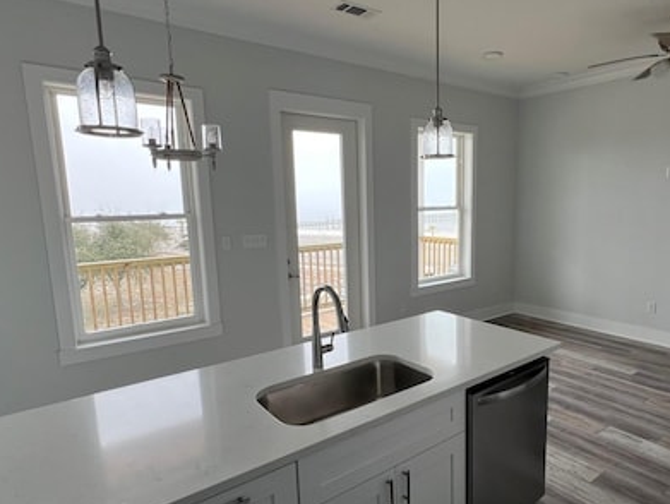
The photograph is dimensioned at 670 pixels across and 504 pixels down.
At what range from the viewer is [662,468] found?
215 centimetres

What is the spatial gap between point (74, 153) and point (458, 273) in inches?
150

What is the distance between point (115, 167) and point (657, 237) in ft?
15.5

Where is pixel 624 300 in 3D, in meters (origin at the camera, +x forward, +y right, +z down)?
(4.16, 3.12, 0.53)

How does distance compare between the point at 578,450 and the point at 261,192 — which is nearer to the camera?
the point at 578,450

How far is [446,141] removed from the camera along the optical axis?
2050mm

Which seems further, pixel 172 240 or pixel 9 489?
pixel 172 240

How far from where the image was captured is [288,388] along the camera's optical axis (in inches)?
65.7

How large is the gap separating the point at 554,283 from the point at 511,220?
96 centimetres

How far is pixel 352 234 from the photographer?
4.07m

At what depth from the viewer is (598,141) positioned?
4287 mm

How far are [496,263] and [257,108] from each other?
3.35 m

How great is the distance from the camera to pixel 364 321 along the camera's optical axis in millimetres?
4226

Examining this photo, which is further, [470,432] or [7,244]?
[7,244]

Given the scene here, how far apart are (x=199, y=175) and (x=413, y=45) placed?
2107 mm

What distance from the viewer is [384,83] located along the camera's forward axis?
13.3 feet

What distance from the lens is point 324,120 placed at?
12.5ft

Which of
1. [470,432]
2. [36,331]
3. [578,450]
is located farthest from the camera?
[36,331]

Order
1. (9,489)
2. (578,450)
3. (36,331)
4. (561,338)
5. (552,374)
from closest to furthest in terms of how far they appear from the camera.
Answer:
(9,489)
(578,450)
(36,331)
(552,374)
(561,338)

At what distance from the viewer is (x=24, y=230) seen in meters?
2.86

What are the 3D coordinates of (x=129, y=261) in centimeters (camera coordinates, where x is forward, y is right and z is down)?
(327, -140, 8)

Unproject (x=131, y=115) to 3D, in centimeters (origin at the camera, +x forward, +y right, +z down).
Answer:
(141, -59, -41)

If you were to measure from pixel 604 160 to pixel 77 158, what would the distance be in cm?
469
